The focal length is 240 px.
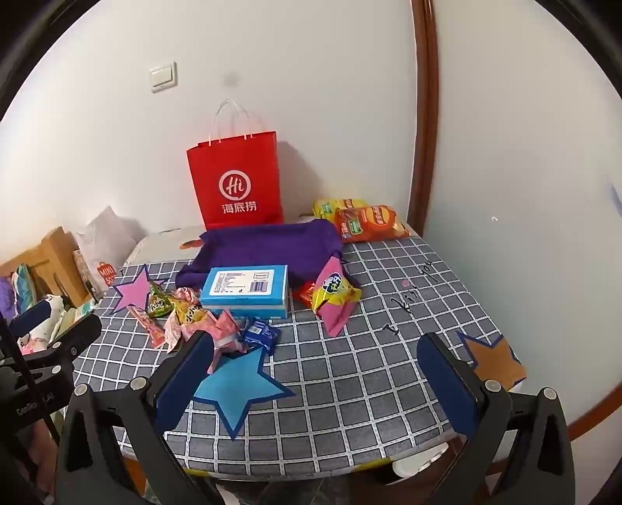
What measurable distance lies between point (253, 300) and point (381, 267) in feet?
0.972

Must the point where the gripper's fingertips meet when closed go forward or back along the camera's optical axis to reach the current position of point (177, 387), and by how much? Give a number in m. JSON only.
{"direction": "back", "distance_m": 0.059}

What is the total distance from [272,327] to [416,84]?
2.688 feet

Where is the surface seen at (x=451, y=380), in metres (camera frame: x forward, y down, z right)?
(0.074, 0.045, 0.053)

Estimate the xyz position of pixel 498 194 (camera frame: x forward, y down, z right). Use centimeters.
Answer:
(44.0, -17.2, 44.7)

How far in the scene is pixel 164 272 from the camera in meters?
0.528

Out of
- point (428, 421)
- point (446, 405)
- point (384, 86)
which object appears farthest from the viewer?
point (384, 86)

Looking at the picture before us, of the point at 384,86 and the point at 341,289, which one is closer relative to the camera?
the point at 341,289

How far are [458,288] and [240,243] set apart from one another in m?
0.553

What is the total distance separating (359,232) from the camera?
60.1 cm

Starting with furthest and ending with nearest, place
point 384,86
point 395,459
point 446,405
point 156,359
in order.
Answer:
1. point 384,86
2. point 156,359
3. point 395,459
4. point 446,405

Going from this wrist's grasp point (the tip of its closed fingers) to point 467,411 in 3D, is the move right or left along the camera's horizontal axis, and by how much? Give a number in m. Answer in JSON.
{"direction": "right", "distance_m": 0.052}

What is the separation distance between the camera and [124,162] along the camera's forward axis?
54.5 cm

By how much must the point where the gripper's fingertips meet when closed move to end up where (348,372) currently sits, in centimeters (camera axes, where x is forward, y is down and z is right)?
(19.9, 12.4, 4.7)

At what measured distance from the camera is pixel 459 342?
35.1cm

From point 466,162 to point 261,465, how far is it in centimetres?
79.1

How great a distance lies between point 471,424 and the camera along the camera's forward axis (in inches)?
2.17

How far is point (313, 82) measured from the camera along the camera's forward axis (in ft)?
1.766

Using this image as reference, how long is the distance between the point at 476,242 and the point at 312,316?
19.53 inches

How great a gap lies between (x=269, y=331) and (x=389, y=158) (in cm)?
65.5

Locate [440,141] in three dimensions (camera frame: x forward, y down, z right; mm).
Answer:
(613, -390, 395)

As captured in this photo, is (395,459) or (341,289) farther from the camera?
(341,289)

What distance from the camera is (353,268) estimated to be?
0.530 m

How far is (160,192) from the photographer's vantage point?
642 mm

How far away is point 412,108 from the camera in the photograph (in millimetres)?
614

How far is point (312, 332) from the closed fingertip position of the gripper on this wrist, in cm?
27.7

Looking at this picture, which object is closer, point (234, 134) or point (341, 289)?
point (341, 289)
